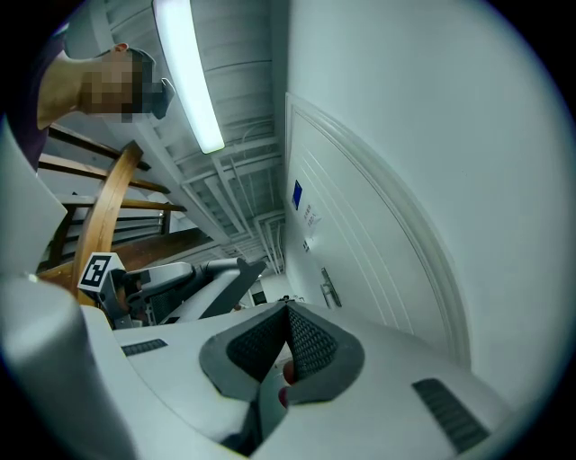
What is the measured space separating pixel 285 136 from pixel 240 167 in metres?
0.594

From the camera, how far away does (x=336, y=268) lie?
2.932 feet

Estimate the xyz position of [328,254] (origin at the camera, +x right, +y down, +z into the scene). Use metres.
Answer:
(0.290, 0.150, 0.960)

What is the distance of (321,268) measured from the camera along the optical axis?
1.155m

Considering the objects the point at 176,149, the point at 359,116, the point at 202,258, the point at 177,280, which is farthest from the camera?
the point at 202,258

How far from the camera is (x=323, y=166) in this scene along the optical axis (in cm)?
67.1

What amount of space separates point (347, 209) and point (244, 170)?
1.194 meters

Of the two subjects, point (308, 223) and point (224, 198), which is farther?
point (224, 198)

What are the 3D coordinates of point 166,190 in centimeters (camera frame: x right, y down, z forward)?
(-127.9, -46.5, 110.3)

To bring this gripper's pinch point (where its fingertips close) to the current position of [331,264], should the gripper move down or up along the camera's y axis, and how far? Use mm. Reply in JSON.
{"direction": "down", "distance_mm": 167}

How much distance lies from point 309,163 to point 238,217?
1.542 m

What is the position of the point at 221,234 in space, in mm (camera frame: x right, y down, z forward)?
(-1153, -2, 2224)

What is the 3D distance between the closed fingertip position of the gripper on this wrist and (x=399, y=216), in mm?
452

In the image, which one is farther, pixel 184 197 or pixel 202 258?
pixel 202 258

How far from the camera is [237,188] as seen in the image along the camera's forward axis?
1779 mm

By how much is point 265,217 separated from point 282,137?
123.8 centimetres

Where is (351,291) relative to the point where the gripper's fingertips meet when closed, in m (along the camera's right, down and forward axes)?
(0.403, 0.307, 0.663)

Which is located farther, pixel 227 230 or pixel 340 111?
pixel 227 230

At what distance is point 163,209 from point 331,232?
1498 mm

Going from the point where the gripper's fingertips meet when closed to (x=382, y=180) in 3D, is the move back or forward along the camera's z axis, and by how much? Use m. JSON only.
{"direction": "forward", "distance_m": 0.271}

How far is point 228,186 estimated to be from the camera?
1.393m

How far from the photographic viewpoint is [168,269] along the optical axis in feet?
0.499

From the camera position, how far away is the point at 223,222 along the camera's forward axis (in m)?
2.351

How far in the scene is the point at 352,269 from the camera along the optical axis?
70.4cm

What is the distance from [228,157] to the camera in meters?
1.188

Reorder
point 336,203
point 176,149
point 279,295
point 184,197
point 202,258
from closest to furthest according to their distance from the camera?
point 336,203
point 176,149
point 184,197
point 202,258
point 279,295

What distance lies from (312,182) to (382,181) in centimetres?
51.8
